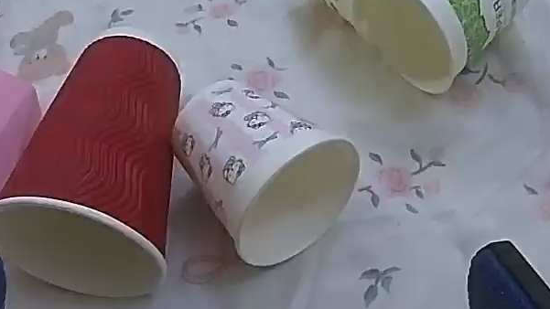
Query: Moving a pointer leftward across the image, is the red cup at x=95, y=175 reached after the white printed cup at x=260, y=166?
Result: Yes.
Query: Trimming the picture from its right side, which would disappear sooner: the white printed cup at x=260, y=166 or the red cup at x=95, y=175?
Result: The white printed cup.
